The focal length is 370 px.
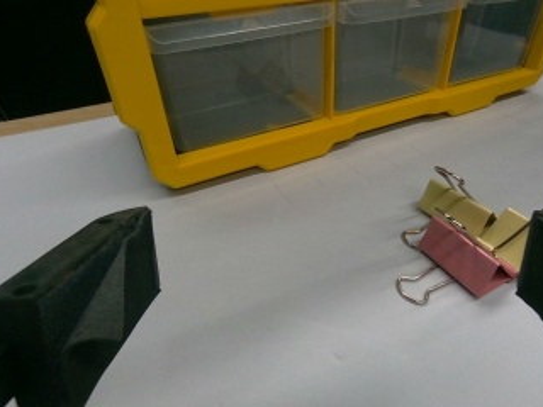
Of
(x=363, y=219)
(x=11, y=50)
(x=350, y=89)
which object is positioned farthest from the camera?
(x=11, y=50)

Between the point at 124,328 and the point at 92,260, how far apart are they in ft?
0.061

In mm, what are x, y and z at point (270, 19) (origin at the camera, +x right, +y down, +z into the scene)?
(0, -111, 222)

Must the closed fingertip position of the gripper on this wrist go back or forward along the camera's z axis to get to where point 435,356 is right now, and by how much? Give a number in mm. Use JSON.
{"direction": "forward", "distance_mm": 37}

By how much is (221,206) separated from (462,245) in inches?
5.78

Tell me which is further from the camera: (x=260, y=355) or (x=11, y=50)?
(x=11, y=50)

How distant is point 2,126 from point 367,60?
0.360 meters

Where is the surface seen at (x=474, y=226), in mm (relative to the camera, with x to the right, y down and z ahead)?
(111, 13, 194)

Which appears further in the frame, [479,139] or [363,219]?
[479,139]

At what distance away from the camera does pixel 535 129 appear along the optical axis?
0.997 feet

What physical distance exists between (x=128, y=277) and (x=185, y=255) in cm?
13.3

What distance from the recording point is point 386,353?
0.153 meters

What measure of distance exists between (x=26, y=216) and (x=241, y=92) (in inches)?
6.37

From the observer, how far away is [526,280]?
0.082 metres

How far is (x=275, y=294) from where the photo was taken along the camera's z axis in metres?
0.184

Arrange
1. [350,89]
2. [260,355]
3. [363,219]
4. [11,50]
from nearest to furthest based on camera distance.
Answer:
[260,355]
[363,219]
[350,89]
[11,50]

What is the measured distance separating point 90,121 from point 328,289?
11.92 inches

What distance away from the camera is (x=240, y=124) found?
0.257 m

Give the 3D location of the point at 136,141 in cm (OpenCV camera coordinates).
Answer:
(-11.6, -5.4, 32.9)

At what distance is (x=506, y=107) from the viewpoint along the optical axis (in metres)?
0.345

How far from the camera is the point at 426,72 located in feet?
1.005

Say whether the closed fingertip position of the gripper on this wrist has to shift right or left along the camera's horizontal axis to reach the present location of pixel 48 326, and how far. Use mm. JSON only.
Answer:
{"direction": "left", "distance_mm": 52}

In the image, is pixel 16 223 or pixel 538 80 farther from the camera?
pixel 538 80

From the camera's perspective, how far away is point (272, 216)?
23.4 centimetres

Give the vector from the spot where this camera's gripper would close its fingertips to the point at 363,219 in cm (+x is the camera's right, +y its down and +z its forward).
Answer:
(3.9, 0.2, 11.2)

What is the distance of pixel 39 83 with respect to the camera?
1087mm

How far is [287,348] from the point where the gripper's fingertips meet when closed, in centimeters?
7.3
